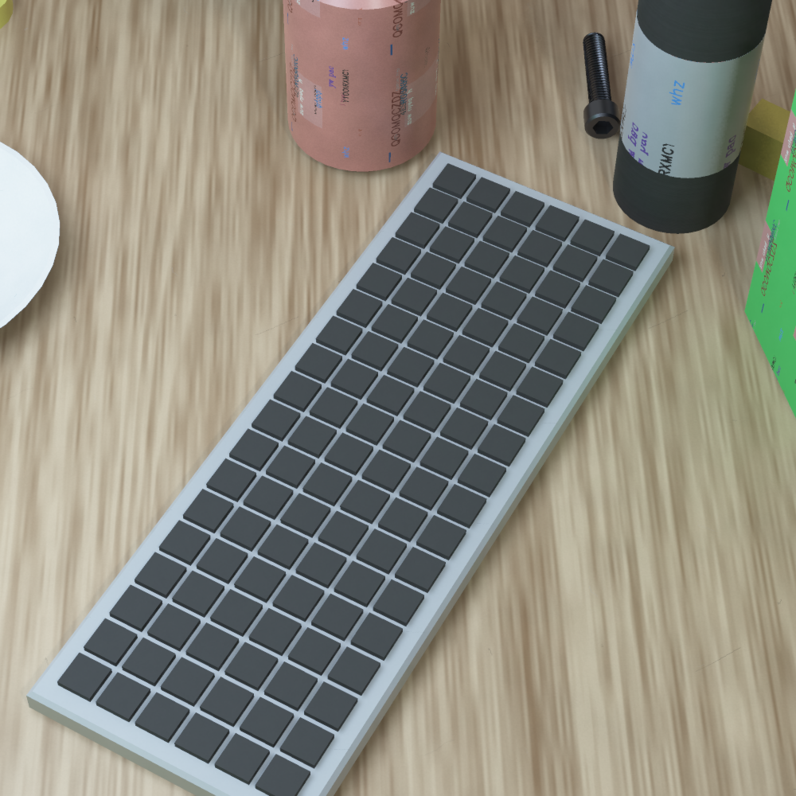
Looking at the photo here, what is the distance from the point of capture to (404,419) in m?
0.926

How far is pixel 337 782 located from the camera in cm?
82.1

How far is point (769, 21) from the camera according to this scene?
1.112 m

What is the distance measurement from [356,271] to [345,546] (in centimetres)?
15.9

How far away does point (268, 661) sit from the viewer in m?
0.845

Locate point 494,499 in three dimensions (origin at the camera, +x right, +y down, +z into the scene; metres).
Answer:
(0.043, 0.045, 0.900)

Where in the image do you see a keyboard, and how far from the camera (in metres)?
[355,493], 0.897 metres

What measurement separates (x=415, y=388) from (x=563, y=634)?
0.138 metres

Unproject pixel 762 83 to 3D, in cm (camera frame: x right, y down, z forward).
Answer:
(19.3, -16.7, 108.2)

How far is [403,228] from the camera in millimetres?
993

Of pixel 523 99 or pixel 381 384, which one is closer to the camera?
pixel 381 384

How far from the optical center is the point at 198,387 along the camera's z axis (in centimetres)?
95.3

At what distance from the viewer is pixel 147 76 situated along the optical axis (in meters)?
1.079

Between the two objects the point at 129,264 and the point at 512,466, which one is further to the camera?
the point at 129,264

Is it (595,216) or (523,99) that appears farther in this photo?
(523,99)

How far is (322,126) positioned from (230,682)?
30.7 cm

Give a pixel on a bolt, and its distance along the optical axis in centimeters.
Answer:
[598, 91], 105.6 centimeters

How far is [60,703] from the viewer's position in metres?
0.835

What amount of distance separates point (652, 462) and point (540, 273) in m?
0.111
